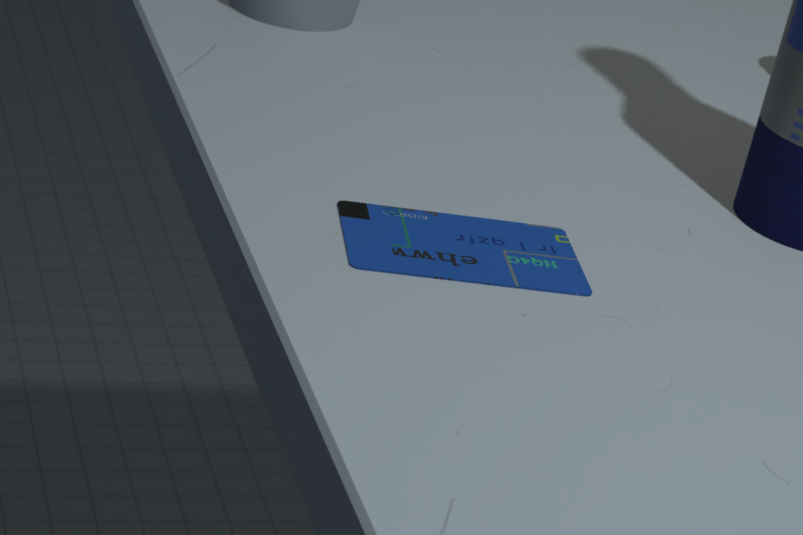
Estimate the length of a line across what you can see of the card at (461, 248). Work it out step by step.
Actual size: about 8.6 cm
Edge pixels: (342, 234), (579, 263)
Size in pixels = sqrt((579 - 342)^2 + (263 - 234)^2) = 239 px
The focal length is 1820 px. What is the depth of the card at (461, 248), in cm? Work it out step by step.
Distance from the camera = focal length * actual size / size in pixels = 1820 * 8.6 / 239 = 65.5 cm
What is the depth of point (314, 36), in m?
0.82
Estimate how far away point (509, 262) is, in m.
0.64
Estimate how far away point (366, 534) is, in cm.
47.6
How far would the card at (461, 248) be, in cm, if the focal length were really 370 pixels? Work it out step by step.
Distance from the camera = focal length * actual size / size in pixels = 370 * 8.6 / 239 = 13.3 cm
